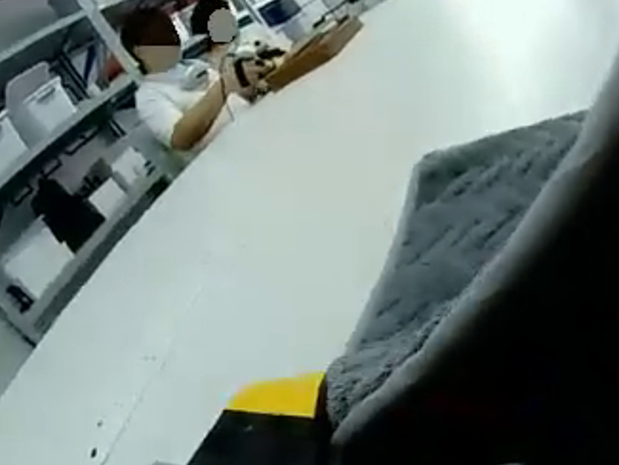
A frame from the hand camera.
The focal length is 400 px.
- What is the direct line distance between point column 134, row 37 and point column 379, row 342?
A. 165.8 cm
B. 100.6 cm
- A
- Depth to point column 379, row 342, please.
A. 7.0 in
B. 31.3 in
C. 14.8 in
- A
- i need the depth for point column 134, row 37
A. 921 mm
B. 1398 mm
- B
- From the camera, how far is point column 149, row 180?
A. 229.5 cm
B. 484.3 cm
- A
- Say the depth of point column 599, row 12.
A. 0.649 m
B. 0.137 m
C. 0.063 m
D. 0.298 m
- D
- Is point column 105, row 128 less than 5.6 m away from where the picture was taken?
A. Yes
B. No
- A
